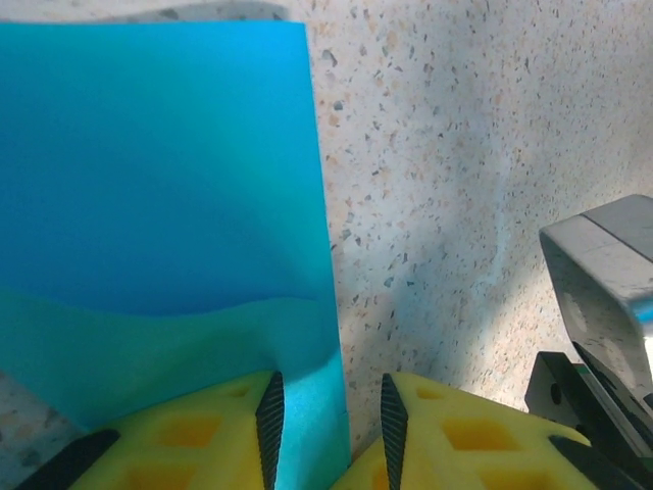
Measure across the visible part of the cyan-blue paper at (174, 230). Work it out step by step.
Real span ≈ 6.5 cm
Edges: (174, 23), (174, 396)
Apparent span = 396 − 23 = 373 px
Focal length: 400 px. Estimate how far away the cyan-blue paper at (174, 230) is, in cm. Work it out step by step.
Depth = focal length × real span ÷ apparent span = 400 × 6.5 ÷ 373 = 7.0 cm
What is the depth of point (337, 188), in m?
0.099
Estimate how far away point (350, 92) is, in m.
0.096
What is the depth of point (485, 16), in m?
0.131
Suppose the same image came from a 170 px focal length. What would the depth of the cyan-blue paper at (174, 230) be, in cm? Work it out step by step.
Depth = focal length × real span ÷ apparent span = 170 × 6.5 ÷ 373 = 3.0 cm
